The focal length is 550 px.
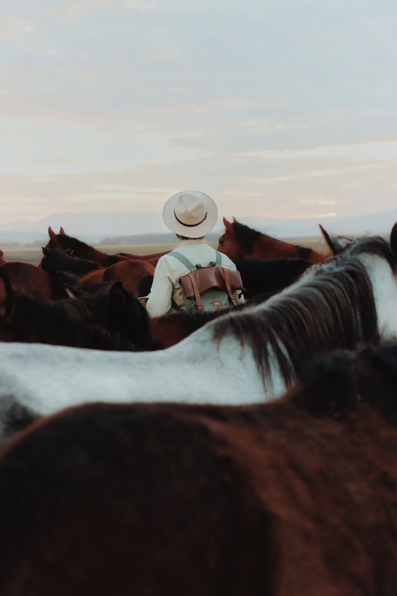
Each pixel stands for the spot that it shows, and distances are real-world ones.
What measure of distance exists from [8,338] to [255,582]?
203 centimetres

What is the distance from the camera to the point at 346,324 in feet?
8.61

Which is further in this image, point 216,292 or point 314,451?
point 216,292

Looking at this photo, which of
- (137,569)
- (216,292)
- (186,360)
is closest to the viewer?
(137,569)

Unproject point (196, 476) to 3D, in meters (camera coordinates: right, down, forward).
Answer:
(0.00, 0.37, 1.14)

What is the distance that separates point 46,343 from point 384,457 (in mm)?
1811

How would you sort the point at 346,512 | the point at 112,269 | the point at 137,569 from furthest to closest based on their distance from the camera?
the point at 112,269
the point at 346,512
the point at 137,569

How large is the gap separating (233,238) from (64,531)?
27.0 ft

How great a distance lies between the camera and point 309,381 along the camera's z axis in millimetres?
1548

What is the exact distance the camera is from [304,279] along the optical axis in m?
2.85

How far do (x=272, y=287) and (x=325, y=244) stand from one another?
2676 mm

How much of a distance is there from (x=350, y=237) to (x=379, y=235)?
33cm

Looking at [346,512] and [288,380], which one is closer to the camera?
[346,512]

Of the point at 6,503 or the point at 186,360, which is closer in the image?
the point at 6,503

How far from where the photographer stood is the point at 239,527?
1.10m

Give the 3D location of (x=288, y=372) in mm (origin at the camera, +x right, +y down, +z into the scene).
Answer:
(369, 306, 2266)

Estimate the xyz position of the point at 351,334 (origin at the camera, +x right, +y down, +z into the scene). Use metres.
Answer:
(0.73, 0.18, 2.64)

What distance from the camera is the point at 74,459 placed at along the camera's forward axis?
1120 millimetres

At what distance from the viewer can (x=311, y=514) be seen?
3.85 ft

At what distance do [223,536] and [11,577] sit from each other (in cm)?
40

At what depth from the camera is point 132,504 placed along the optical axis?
108 cm

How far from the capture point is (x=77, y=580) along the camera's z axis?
100 centimetres

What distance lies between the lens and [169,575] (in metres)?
1.04
